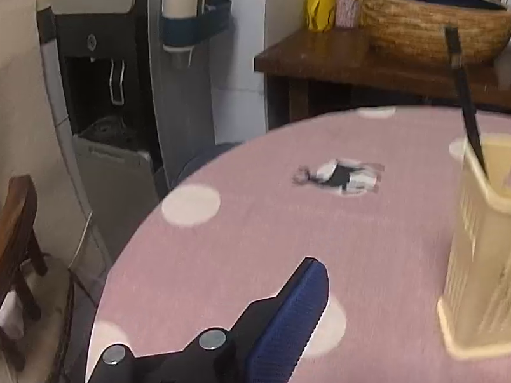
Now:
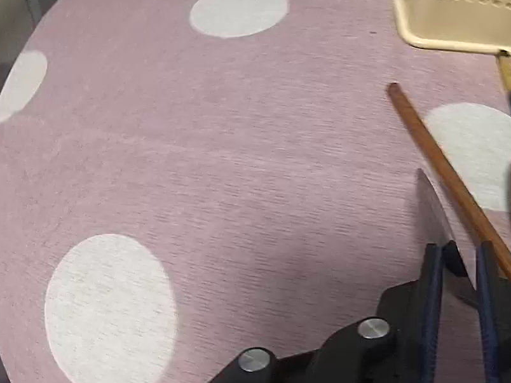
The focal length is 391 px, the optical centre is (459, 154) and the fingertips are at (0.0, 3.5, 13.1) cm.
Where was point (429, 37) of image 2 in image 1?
[471, 348]
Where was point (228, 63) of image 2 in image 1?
out of view
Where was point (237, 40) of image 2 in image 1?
[308, 363]
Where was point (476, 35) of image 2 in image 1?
[510, 340]
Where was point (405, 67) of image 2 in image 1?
out of view
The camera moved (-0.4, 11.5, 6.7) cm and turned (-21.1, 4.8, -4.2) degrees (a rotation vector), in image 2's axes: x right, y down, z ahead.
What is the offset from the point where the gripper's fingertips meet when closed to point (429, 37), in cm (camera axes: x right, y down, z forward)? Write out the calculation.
Same point in image 1: (471, 348)
Lens distortion: too large to triangulate
Depth by eye ≈ 24.0 cm
Right of the camera ≈ -1.9 cm
Down from the camera ≈ -7.4 cm
Offset = (right, down, depth) - fingertips = (-1.9, -7.4, 24.0) - (0.0, 3.5, 13.1) = (-1.9, -10.9, 10.9) cm
Between the fingers? no
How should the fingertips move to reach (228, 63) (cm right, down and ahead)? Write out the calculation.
Same point in image 1: out of view, so can't triangulate
Depth by eye ≈ 18.8 cm
Right of the camera ≈ -13.0 cm
Down from the camera ≈ -5.1 cm
Offset = (right, down, depth) - fingertips = (-13.0, -5.1, 18.8) - (0.0, 3.5, 13.1) = (-13.0, -8.6, 5.7) cm
Between the fingers? no
